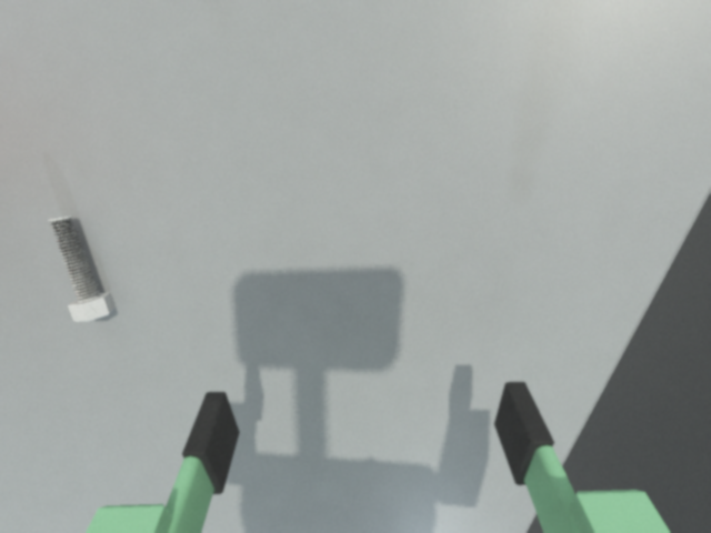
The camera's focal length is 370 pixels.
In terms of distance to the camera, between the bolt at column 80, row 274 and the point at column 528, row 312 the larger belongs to the bolt at column 80, row 274.
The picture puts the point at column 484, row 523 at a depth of 175 millimetres.
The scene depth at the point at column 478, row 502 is 172 millimetres.
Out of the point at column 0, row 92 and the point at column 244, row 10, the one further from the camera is the point at column 0, row 92.
